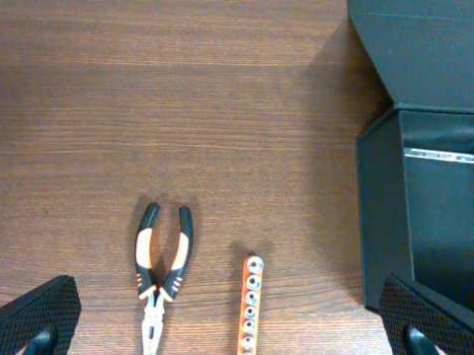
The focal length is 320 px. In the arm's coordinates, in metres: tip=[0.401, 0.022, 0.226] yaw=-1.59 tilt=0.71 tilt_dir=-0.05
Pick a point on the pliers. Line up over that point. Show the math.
Pliers: pixel (159, 294)
Going straight down, the gripper lands at: (224, 268)
Gap right in the image ≈ -0.061 m
Gap up in the image ≈ -0.023 m
Image right, in the arm's axes = (cos(yaw), sin(yaw)) = (cos(-1.59), sin(-1.59)) = (-0.019, -1.000)
Image up, in the arm's axes = (-sin(yaw), cos(yaw)) = (1.000, -0.019)
Move = gap right × image right + gap up × image up = -0.061 × (-0.019, -1.000) + (-0.023) × (1.000, -0.019) = (-0.022, 0.061) m
New position = tip + move = (0.401, 0.022) + (-0.022, 0.061) = (0.379, 0.083) m
Length of the move = √((-0.022)² + 0.061²) = 0.065 m
Lined up before moving (within 0.02 m)? 0.065 ≥ 0.02, so no
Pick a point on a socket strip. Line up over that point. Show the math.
Socket strip: pixel (254, 264)
Going straight down, the gripper lands at: (224, 268)
Gap right in the image ≈ 0.029 m
Gap up in the image ≈ 0.005 m
Image right, in the arm's axes = (cos(yaw), sin(yaw)) = (cos(-1.59), sin(-1.59)) = (-0.019, -1.000)
Image up, in the arm's axes = (-sin(yaw), cos(yaw)) = (1.000, -0.019)
Move = gap right × image right + gap up × image up = 0.029 × (-0.019, -1.000) + 0.005 × (1.000, -0.019) = (0.004, -0.029) m
New position = tip + move = (0.401, 0.022) + (0.004, -0.029) = (0.405, -0.007) m
Length of the move = √(0.004² + (-0.029)²) = 0.029 m
Lined up before moving (within 0.02 m)? 0.029 ≥ 0.02, so no
